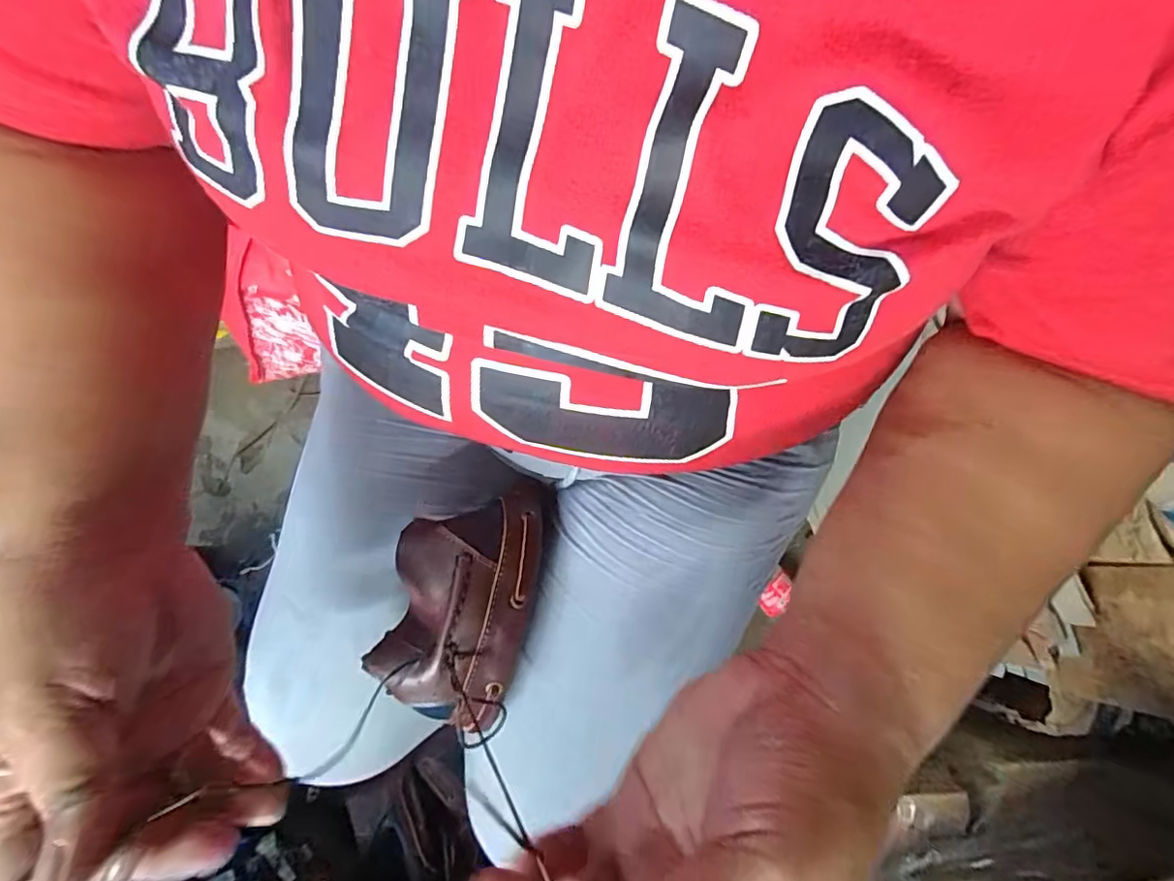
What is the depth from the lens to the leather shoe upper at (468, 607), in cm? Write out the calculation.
Opposite edges: (536, 481), (460, 732)
Actual size across the view ≈ 14.6 cm
Apparent size = √((536 − 460)² + (732 − 481)²) = 262 px
Focal length ≈ 550 px
Distance from the camera = focal length × actual size ÷ apparent size = 550 × 14.6 ÷ 262 = 30.6 cm
